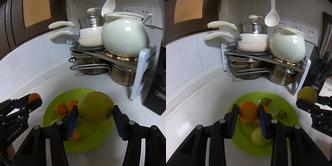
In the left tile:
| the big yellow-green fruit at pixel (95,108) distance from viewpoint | 9 cm |
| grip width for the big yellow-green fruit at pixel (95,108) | 5 cm |
